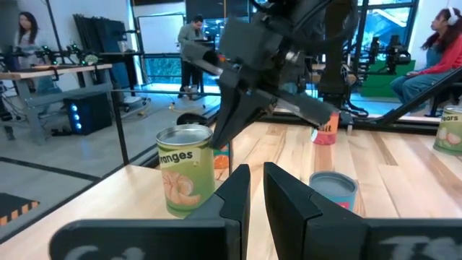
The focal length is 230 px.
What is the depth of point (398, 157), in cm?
51.2
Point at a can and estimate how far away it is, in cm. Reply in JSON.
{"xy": [183, 140], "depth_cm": 27.1}
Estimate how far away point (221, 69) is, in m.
0.275
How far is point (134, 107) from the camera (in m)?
4.203
